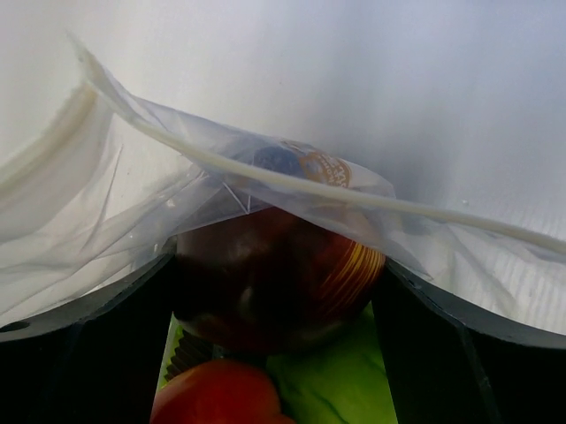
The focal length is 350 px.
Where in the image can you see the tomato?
(217, 392)

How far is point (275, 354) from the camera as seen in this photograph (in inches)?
4.68

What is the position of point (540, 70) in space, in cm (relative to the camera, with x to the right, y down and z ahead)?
(12.3, -6.9, 16.3)

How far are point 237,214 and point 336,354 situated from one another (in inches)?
2.46

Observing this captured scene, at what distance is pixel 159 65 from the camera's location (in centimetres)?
23.9

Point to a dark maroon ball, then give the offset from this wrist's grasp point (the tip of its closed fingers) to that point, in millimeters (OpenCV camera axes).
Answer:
(266, 283), offset (-1, 1, -43)

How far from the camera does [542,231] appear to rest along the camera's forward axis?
0.163 metres

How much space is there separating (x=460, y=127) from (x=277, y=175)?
11.5cm

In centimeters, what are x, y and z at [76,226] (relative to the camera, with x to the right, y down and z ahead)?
(-14.8, 0.8, 24.7)

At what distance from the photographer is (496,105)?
170 mm

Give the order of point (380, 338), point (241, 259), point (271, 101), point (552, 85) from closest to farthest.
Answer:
point (241, 259) < point (380, 338) < point (552, 85) < point (271, 101)

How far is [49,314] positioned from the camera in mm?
83

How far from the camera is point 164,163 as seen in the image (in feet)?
0.750

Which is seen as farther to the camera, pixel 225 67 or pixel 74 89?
pixel 74 89

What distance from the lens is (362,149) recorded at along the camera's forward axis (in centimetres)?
19.2

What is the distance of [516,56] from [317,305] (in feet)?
0.521

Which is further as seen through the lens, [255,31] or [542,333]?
[255,31]

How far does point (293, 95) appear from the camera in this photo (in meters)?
0.206

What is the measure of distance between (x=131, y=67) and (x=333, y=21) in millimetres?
147
